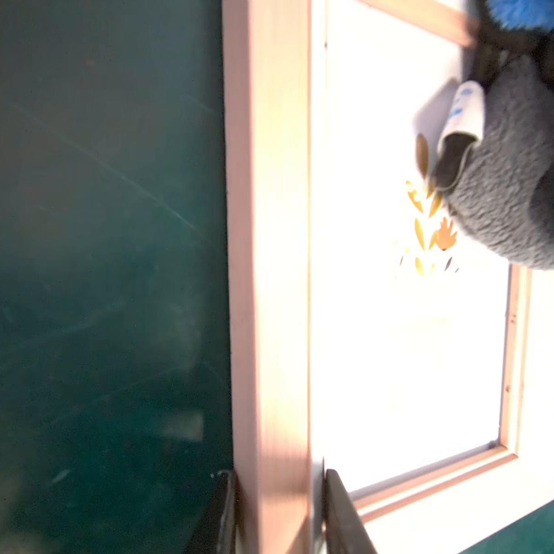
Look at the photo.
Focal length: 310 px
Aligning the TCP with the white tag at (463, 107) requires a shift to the right.
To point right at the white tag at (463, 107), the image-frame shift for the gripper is up.
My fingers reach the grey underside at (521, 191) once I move 77 mm to the right, 69 mm up and 39 mm forward.
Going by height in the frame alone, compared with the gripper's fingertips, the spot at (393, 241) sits higher.
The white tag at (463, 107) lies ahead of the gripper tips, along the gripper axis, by 56 mm.
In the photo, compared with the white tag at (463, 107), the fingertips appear lower.
